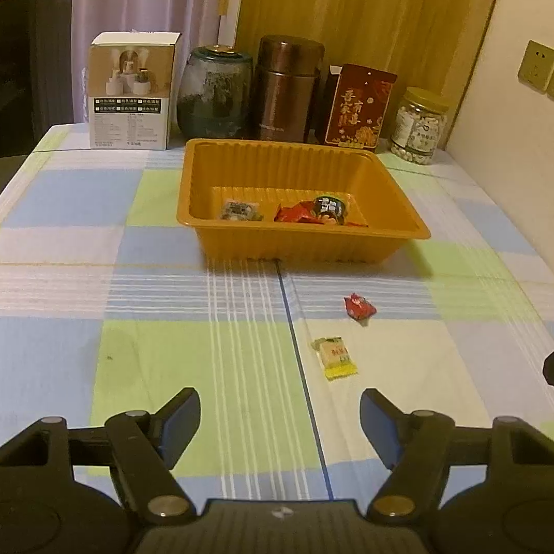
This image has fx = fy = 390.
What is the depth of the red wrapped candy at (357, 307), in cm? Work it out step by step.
Real size ≈ 3.3 cm
Edge pixels: (346, 296), (369, 319)
Size in pixels = √((369 - 346)² + (319 - 296)²) = 33 px
Depth = focal length · real size / size in pixels = 390 · 3.3 / 33 = 39.0 cm
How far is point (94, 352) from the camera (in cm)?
30.4
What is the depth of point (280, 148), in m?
0.505
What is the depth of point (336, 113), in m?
0.616
